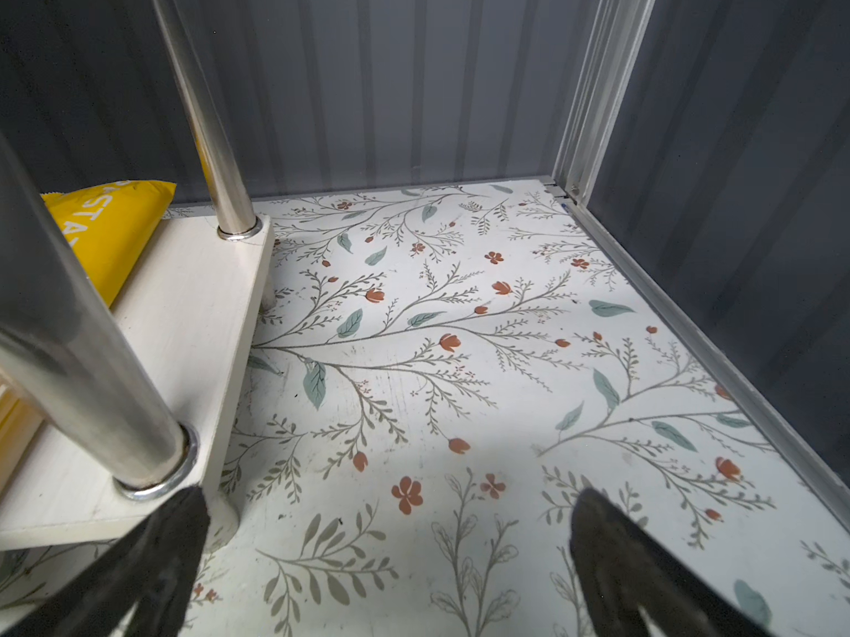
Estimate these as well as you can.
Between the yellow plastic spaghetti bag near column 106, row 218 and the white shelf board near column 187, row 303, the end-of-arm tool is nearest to the white shelf board.
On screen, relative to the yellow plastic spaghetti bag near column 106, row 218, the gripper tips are lower.
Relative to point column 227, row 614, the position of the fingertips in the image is higher.
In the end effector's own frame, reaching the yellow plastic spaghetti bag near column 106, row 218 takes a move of 17.2 cm left, 2.9 cm up and 15.5 cm forward.
